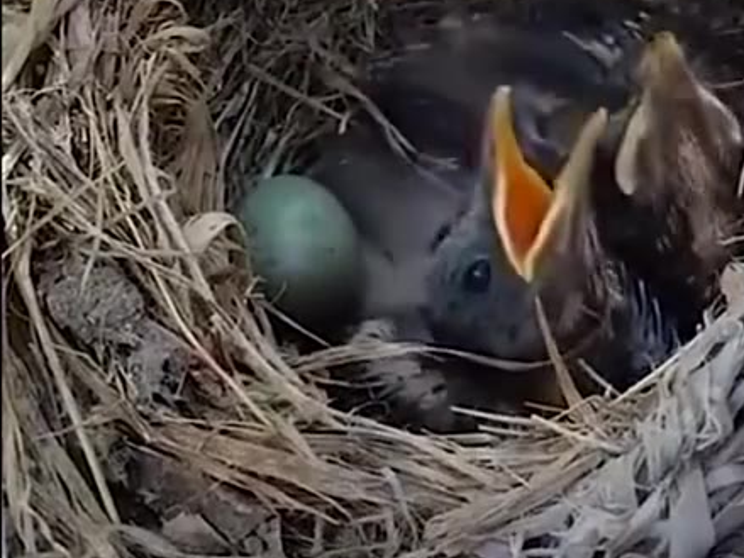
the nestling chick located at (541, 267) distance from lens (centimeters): 57.7
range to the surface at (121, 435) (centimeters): 51.9
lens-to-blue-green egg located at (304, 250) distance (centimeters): 60.1
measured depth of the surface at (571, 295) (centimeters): 58.3
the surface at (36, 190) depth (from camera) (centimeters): 53.4
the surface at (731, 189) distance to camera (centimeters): 59.6
